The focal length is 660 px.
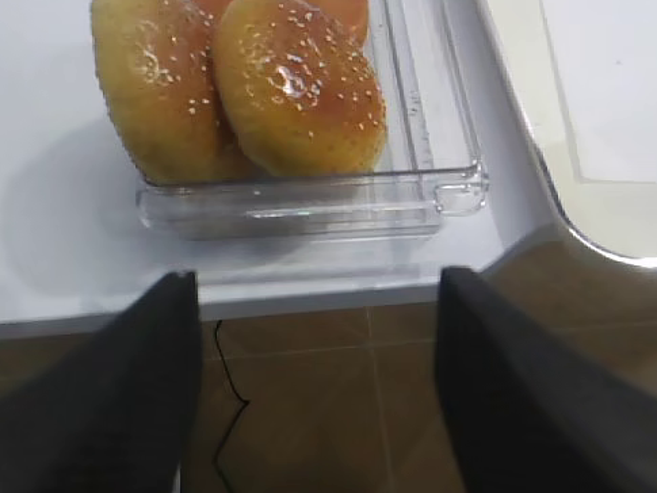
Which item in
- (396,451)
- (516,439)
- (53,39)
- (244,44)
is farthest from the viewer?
(396,451)

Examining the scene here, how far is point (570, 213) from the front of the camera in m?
0.283

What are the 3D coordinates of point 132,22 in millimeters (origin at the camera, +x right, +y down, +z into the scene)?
(-68, -77, 222)

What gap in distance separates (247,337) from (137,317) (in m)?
1.034

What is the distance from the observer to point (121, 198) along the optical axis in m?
0.298

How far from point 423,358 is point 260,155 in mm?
909

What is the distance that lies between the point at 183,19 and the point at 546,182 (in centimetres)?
15.9

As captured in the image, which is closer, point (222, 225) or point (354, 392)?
point (222, 225)

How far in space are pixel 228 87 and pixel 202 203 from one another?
47 millimetres

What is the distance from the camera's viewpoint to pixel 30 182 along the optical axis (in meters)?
0.303

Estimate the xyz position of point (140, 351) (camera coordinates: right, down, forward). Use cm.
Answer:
(-2.5, 1.4, 8.9)

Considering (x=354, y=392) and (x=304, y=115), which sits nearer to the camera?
(x=304, y=115)

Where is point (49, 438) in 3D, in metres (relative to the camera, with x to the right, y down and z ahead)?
(-0.027, 0.019, 0.067)

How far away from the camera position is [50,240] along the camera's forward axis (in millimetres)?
289

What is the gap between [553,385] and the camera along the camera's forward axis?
0.263 ft

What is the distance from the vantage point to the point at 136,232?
0.950ft

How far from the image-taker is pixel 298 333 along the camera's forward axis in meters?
1.121

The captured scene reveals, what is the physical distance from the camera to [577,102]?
0.329 meters

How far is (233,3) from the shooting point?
0.240m

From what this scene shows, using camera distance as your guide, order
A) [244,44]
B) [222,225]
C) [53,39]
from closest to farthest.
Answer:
[244,44] < [222,225] < [53,39]

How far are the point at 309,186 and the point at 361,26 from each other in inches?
4.25

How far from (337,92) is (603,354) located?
998 millimetres

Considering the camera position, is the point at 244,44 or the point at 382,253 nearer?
the point at 244,44
